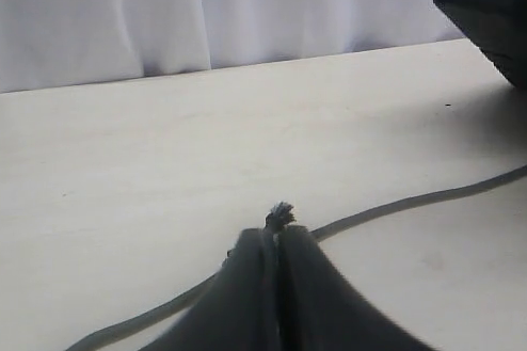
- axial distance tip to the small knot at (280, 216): 0.263 meters
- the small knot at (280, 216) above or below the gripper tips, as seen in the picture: above
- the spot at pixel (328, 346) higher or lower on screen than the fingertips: lower
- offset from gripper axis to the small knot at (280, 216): 0.004 meters to the right, then 0.120 meters down
